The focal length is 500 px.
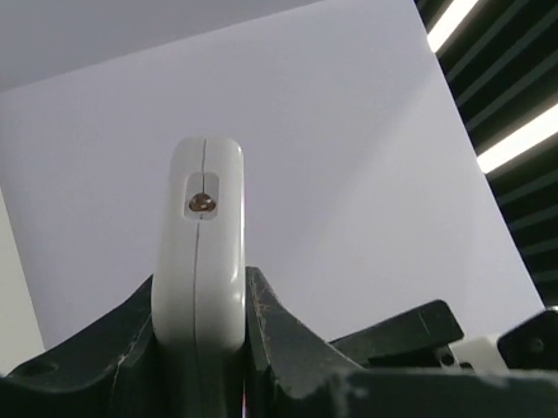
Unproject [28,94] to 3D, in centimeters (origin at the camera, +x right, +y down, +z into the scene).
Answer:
(-49.0, -22.5, 93.3)

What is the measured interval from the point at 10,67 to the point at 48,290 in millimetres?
416

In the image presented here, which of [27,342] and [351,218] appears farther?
[351,218]

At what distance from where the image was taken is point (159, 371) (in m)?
0.082

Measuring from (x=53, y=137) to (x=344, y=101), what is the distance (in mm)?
575

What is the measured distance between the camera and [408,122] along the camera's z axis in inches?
40.90

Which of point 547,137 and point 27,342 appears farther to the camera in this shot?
point 547,137

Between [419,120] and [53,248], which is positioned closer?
[53,248]

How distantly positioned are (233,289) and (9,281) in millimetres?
769

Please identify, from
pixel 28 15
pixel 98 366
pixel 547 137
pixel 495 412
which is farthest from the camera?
pixel 547 137

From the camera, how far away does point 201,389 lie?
9.2 centimetres

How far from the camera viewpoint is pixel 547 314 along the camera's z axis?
0.261 meters

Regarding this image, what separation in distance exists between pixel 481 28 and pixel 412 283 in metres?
2.098

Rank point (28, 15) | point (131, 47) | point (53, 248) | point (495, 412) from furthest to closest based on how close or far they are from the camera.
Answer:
1. point (131, 47)
2. point (53, 248)
3. point (28, 15)
4. point (495, 412)

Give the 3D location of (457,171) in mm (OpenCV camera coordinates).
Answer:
(351, -74, 1030)

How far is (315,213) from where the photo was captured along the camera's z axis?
95.2 centimetres

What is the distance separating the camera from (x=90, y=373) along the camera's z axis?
6.7cm

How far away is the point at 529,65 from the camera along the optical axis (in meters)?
2.411

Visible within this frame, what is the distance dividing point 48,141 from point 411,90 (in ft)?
2.403

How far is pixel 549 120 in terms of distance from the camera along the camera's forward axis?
7.510 ft

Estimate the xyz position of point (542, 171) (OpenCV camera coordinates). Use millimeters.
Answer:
(1236, -175, 2479)

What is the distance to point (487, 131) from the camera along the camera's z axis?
2716mm
